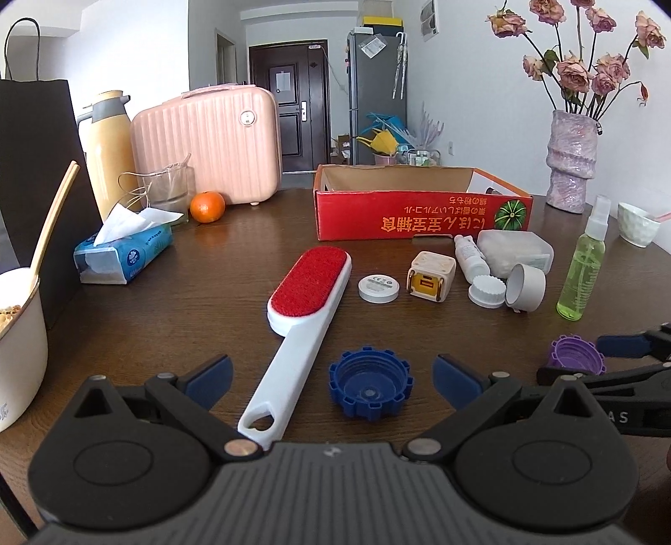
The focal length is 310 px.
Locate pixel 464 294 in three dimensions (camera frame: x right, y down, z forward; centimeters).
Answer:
(13.2, 1.5, 30.0)

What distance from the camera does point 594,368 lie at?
172 mm

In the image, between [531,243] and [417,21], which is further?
[417,21]

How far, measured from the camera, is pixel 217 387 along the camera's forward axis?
0.117m

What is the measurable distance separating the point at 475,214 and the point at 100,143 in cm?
72.5

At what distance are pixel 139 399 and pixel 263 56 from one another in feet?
16.466

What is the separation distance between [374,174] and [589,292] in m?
0.452

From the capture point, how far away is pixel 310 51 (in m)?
3.700

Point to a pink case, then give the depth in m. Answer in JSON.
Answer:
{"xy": [210, 143], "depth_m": 0.511}

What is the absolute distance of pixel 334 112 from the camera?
4.194m

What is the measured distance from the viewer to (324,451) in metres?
0.058

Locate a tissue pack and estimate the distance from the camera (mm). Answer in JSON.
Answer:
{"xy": [126, 256], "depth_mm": 331}

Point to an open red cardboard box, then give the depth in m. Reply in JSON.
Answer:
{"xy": [420, 218], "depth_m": 0.405}

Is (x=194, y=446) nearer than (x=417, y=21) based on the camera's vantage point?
Yes

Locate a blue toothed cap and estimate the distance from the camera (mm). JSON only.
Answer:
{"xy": [369, 388], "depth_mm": 199}

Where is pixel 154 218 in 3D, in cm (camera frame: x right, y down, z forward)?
(-25.8, -8.9, 39.4)

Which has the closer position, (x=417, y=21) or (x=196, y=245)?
(x=196, y=245)

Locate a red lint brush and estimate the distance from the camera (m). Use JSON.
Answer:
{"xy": [308, 289], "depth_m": 0.265}

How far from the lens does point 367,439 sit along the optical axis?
17.0cm

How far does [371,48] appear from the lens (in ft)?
7.825

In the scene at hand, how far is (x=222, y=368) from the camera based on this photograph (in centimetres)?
12.2

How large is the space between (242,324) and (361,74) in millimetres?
3045
